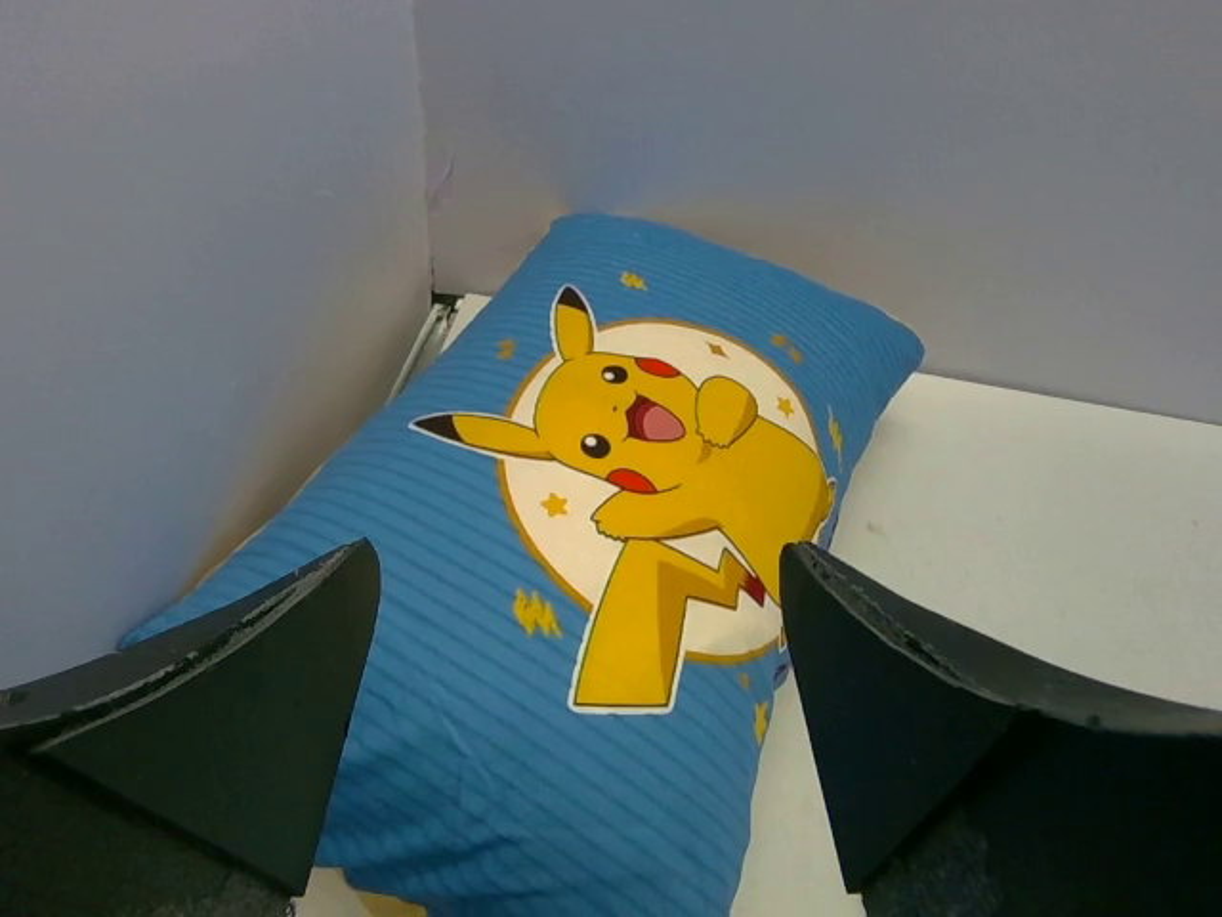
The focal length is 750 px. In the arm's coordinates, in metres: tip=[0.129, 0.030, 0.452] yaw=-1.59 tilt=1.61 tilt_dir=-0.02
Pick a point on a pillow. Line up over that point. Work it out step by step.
Pillow: at (579, 497)
Spot straight below the gripper: (532, 892)
Offset right in the image ≈ 0.010 m
Offset up in the image ≈ 0.193 m
Image right, in the arm's axes = (cos(yaw), sin(yaw)) = (cos(-1.59), sin(-1.59)) = (-0.019, -1.000)
Image up, in the arm's axes = (-sin(yaw), cos(yaw)) = (1.000, -0.019)
Move = offset right · image right + offset up · image up = 0.010 · (-0.019, -1.000) + 0.193 · (1.000, -0.019) = (0.193, -0.014) m
Goal = tip + move = (0.129, 0.030) + (0.193, -0.014) = (0.322, 0.016) m
Length of the move = √(0.193² + (-0.014)²) = 0.194 m
Already lined up (within 0.02 m)? 0.194 ≥ 0.02, so no
